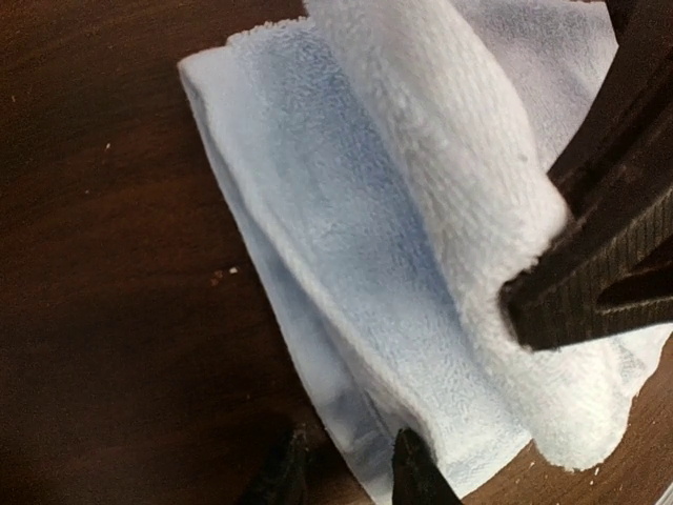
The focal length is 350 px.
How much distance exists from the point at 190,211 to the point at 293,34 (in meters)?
0.062

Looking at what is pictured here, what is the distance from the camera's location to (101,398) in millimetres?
80

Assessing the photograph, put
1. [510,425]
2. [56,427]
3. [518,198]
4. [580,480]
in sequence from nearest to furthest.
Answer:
[518,198], [56,427], [510,425], [580,480]

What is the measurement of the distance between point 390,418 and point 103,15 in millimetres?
158

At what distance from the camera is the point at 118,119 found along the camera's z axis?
0.266 feet

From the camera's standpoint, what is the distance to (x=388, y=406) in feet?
0.316

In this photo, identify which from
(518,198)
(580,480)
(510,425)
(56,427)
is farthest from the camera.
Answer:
(580,480)

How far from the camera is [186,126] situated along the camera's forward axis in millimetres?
87

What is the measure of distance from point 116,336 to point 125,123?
59mm

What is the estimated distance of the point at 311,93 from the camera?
9.3cm

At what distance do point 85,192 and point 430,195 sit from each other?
90mm

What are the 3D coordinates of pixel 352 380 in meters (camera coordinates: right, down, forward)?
(0.002, 0.033, 0.096)

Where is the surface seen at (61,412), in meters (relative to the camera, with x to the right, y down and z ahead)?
(-0.084, 0.044, 0.075)

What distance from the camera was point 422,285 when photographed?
0.319ft

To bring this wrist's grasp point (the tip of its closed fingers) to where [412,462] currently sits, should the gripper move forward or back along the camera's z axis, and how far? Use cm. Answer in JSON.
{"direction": "back", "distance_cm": 2.0}

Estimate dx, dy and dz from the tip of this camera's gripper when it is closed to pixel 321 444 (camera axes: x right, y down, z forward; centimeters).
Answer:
(-0.8, 0.2, 0.4)

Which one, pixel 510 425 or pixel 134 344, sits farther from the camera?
pixel 510 425

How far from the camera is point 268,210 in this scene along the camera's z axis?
0.294 feet

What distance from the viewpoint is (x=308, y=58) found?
93 mm

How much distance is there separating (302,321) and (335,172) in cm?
4.1

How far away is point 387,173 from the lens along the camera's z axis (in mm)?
96

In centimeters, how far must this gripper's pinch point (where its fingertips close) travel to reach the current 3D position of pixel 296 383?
2.4

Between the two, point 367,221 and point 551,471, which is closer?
point 367,221

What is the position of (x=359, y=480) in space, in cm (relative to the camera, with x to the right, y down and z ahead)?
(0.4, 6.9, 9.9)

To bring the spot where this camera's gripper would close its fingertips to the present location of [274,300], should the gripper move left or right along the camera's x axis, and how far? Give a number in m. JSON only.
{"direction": "left", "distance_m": 0.020}

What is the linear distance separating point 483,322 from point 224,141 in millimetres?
76

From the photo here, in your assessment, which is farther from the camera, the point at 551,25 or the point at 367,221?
the point at 551,25
